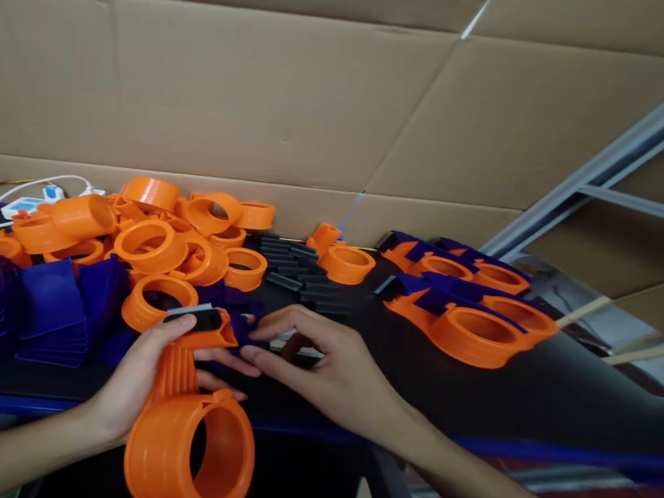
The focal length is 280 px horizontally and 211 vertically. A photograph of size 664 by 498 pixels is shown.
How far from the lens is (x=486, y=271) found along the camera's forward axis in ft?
1.981

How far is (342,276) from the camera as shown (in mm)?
489

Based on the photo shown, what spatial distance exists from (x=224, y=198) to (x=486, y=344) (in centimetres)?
38.6

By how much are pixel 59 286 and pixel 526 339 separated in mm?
542

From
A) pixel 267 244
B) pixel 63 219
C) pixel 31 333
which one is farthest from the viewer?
pixel 267 244

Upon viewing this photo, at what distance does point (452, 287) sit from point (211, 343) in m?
0.375

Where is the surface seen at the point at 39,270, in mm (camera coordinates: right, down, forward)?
(-327, 40, 226)

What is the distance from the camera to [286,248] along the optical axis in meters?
0.501

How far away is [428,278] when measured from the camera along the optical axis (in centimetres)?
50.0

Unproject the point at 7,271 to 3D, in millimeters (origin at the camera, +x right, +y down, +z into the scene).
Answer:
(-334, 38, 193)

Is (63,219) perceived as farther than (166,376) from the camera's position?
Yes

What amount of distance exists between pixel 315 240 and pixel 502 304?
26.9 cm

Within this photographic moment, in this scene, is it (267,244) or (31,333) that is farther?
(267,244)

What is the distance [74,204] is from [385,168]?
475mm

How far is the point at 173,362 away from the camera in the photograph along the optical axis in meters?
0.212

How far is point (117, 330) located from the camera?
0.246 meters

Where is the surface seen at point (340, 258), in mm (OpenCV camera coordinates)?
(10, 18, 493)

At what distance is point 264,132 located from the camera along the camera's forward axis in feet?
1.336

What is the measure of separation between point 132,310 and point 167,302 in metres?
0.062

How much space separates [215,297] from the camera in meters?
0.336

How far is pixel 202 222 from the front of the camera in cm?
40.1

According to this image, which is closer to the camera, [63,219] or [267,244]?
[63,219]

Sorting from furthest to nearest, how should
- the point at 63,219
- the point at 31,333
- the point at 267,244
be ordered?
1. the point at 267,244
2. the point at 63,219
3. the point at 31,333
